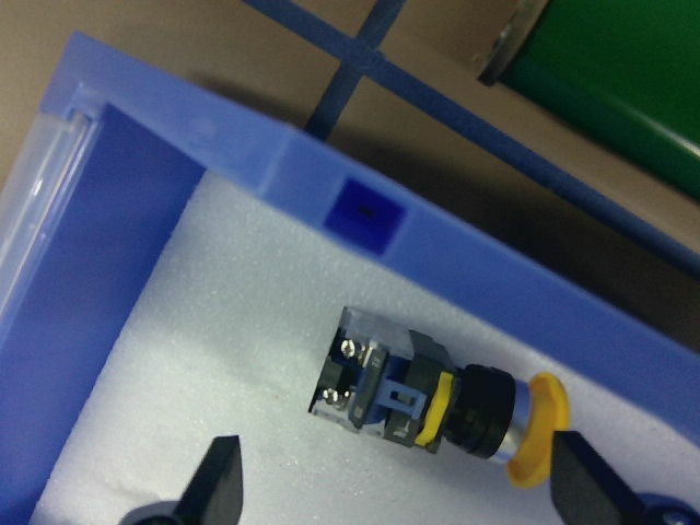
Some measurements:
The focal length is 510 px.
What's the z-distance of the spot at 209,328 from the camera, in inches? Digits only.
7.6
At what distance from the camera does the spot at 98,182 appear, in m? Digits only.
0.153
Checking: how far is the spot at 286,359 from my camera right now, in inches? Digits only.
7.6
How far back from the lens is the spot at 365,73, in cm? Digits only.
20.4
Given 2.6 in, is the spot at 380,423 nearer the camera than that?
No.
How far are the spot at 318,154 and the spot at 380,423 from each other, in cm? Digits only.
11.1
